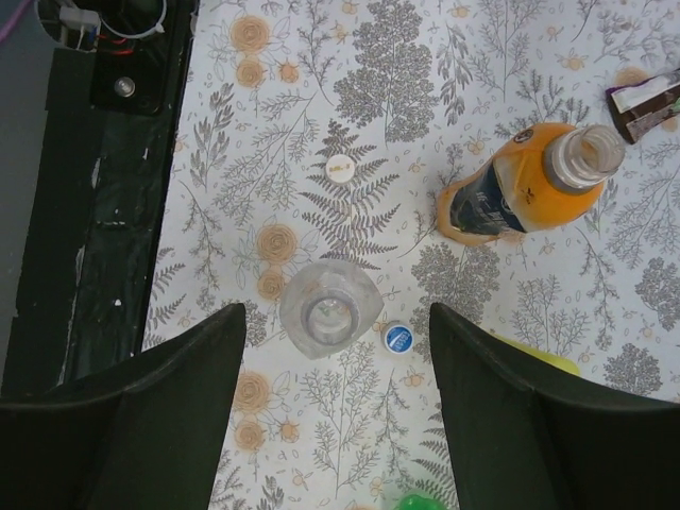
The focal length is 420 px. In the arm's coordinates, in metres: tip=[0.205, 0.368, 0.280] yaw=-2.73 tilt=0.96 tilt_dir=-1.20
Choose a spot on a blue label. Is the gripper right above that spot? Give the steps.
Blue label: at (400, 339)
Spot straight below the gripper: (330, 307)
Gap right in the picture: about 0.073 m
Gap up in the picture: about -0.035 m
Picture right, in the arm's axes = (cos(yaw), sin(yaw)) = (cos(-2.73), sin(-2.73)) = (-0.916, -0.400)
Picture up, in the arm's axes = (-sin(yaw), cos(yaw)) = (0.400, -0.916)
Move = gap right * picture right + gap up * picture up = 0.073 * (-0.916, -0.400) + (-0.035) * (0.400, -0.916) = (-0.081, 0.003) m
Target = tip + move = (0.205, 0.368) + (-0.081, 0.003) = (0.124, 0.371) m
Length of the move = sqrt((-0.081)^2 + 0.003^2) = 0.081 m
Lined up (within 0.02 m)? 0.081 >= 0.02, so no
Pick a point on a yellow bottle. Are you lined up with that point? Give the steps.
Yellow bottle: at (544, 177)
Spot straight below the gripper: (330, 307)
Gap right in the picture: about 0.121 m
Gap up in the picture: about 0.073 m
Picture right, in the arm's axes = (cos(yaw), sin(yaw)) = (cos(-2.73), sin(-2.73)) = (-0.916, -0.400)
Picture up, in the arm's axes = (-sin(yaw), cos(yaw)) = (0.400, -0.916)
Move = gap right * picture right + gap up * picture up = 0.121 * (-0.916, -0.400) + 0.073 * (0.400, -0.916) = (-0.082, -0.115) m
Target = tip + move = (0.205, 0.368) + (-0.082, -0.115) = (0.123, 0.253) m
Length of the move = sqrt((-0.082)^2 + (-0.115)^2) = 0.141 m
Lined up (within 0.02 m)? 0.141 >= 0.02, so no
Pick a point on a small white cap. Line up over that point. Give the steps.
Small white cap: at (341, 167)
Spot straight below the gripper: (330, 307)
Gap right in the picture: about 0.017 m
Gap up in the picture: about 0.131 m
Picture right, in the arm's axes = (cos(yaw), sin(yaw)) = (cos(-2.73), sin(-2.73)) = (-0.916, -0.400)
Picture up, in the arm's axes = (-sin(yaw), cos(yaw)) = (0.400, -0.916)
Move = gap right * picture right + gap up * picture up = 0.017 * (-0.916, -0.400) + 0.131 * (0.400, -0.916) = (0.037, -0.127) m
Target = tip + move = (0.205, 0.368) + (0.037, -0.127) = (0.242, 0.241) m
Length of the move = sqrt(0.037^2 + (-0.127)^2) = 0.132 m
Lined up before moving (within 0.02 m)? 0.132 >= 0.02, so no
